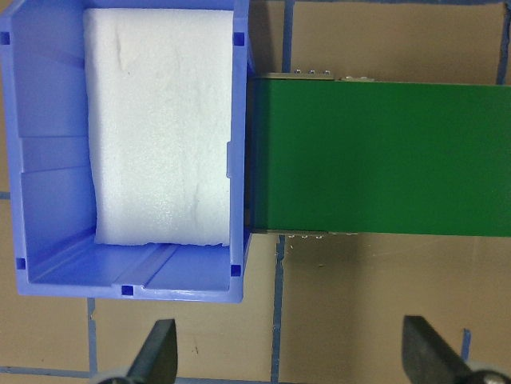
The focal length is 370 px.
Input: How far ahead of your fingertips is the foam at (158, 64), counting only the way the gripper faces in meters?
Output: 0.253 metres
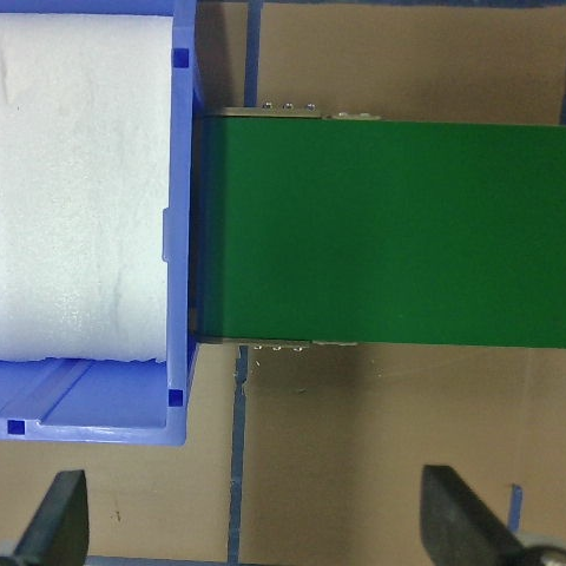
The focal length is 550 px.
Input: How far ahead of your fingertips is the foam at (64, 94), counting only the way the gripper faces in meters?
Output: 0.254 metres
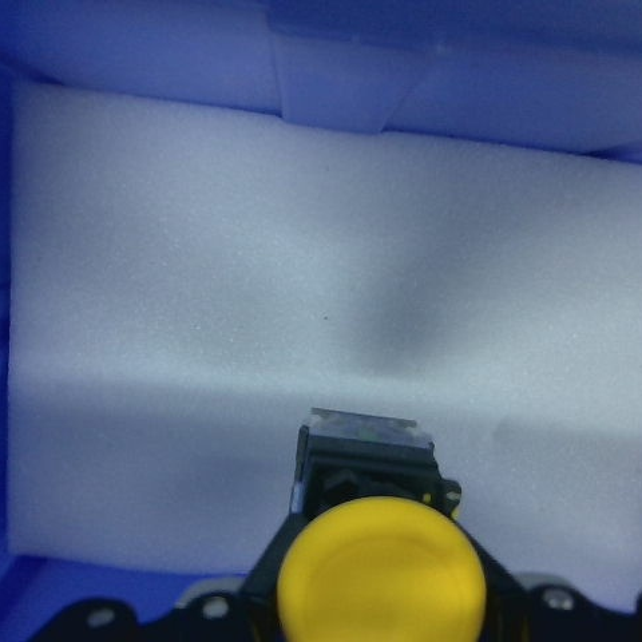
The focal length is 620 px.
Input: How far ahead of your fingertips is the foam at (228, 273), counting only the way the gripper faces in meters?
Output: 0.071 metres
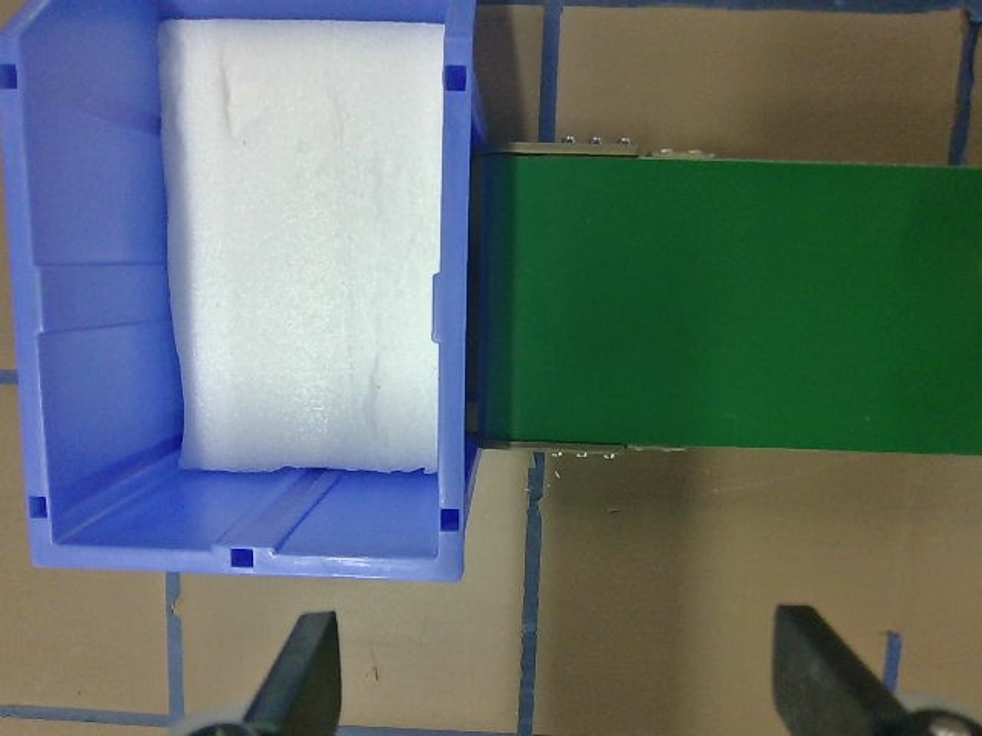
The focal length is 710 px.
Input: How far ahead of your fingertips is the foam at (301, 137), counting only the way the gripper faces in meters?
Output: 0.254 metres
